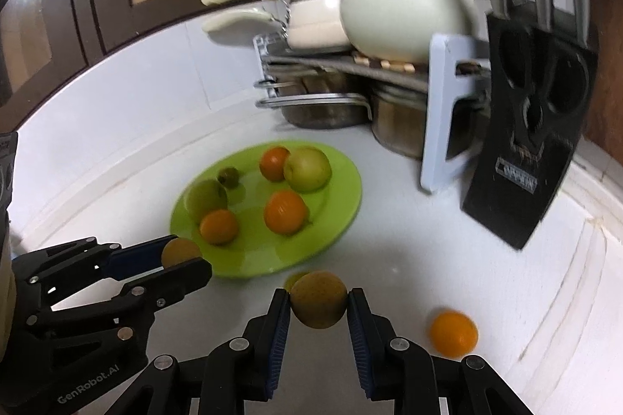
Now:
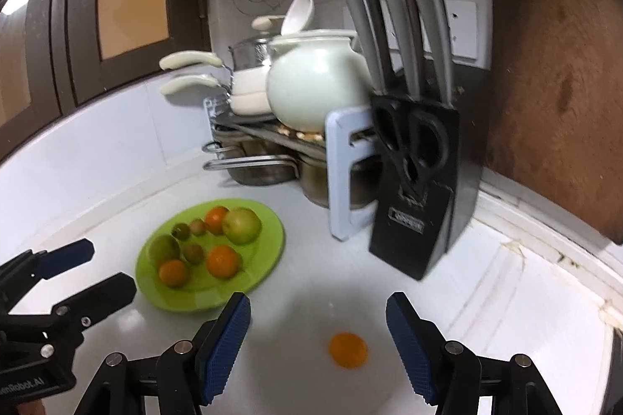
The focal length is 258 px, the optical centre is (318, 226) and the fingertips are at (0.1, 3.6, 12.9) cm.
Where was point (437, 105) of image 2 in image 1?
[572, 40]
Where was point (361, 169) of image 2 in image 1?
[456, 112]
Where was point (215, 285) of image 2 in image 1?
[273, 244]
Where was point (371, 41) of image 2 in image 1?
out of view
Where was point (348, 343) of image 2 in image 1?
[456, 325]
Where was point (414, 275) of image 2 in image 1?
[514, 243]
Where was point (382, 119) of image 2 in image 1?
[503, 49]
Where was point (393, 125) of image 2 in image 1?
[521, 56]
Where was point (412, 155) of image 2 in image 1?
[541, 96]
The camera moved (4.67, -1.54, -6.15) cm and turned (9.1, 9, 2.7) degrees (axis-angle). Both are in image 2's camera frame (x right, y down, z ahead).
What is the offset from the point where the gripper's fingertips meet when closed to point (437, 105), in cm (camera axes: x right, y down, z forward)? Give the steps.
Match in image 1: (572, 40)
Lens distortion: too large to triangulate
Depth by eye: about 15.9 cm
Right of the camera: about 8.7 cm
Down from the camera: about -8.9 cm
From the fingertips = (right, down, depth) - fingertips = (8.7, -8.9, 15.9) - (0.1, 3.6, 12.9) = (8.6, -12.5, 3.0) cm
Between the fingers? no
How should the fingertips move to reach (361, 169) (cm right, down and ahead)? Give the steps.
Match in image 1: (456, 112)
Lens distortion: too large to triangulate
Depth by eye: about 34.7 cm
Right of the camera: about 5.9 cm
Down from the camera: about -7.8 cm
From the fingertips = (right, down, depth) - fingertips = (5.9, -7.8, 34.7) - (0.1, 3.6, 12.9) = (5.8, -11.4, 21.8) cm
Between the fingers? no
